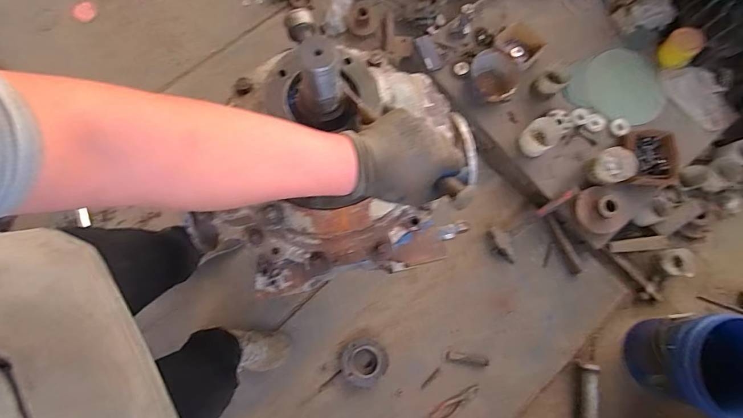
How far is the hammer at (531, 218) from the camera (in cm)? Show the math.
Edge pixels: (496, 255), (562, 229)
True span across the line of sight ≈ 24.7 cm
Span in the image = √((562 − 496)² + (255 − 229)²) = 71 px
Focal length ≈ 400 px
Depth = focal length × true span ÷ span in the image = 400 × 24.7 ÷ 71 = 139.2 cm
